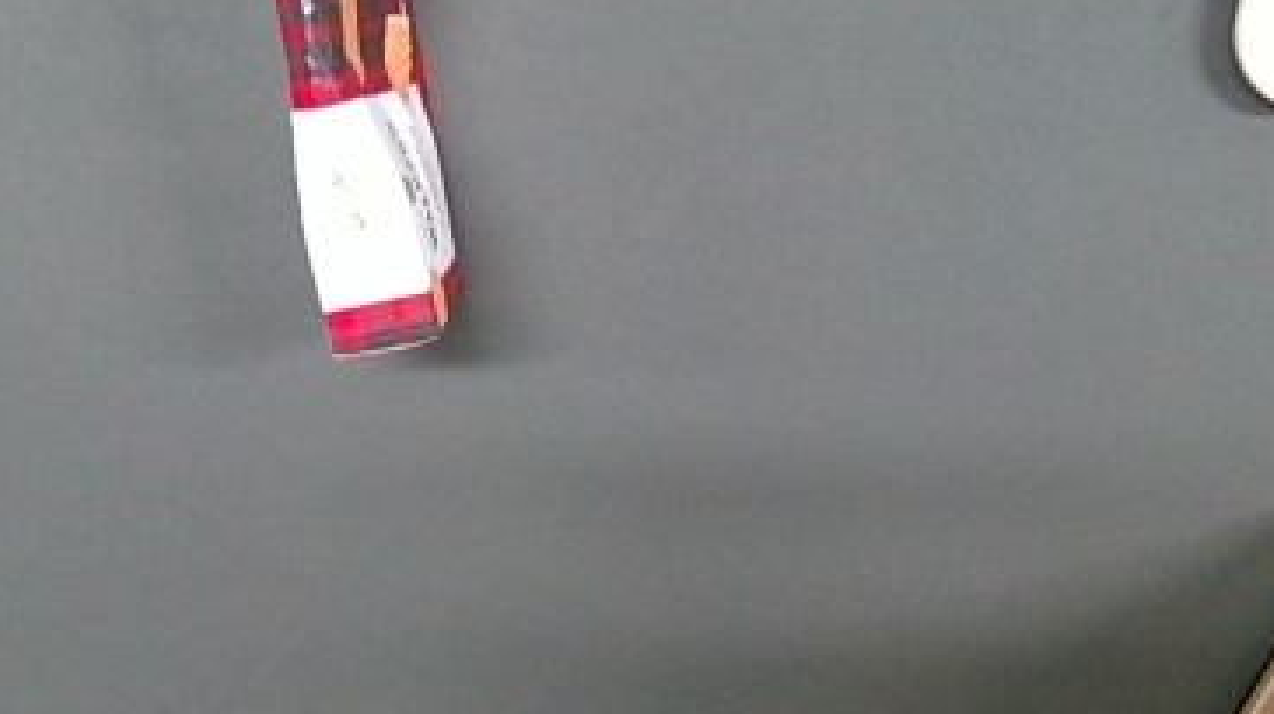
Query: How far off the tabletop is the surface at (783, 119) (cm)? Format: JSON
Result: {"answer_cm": 0.0}
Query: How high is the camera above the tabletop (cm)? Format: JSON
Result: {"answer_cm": 60.4}
